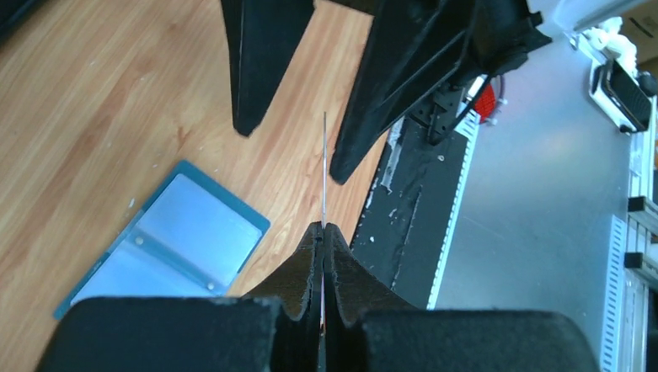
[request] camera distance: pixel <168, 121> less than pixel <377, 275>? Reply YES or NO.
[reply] YES
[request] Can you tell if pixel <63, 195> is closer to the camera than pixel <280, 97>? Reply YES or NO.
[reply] YES
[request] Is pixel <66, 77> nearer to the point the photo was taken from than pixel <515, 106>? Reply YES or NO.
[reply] YES
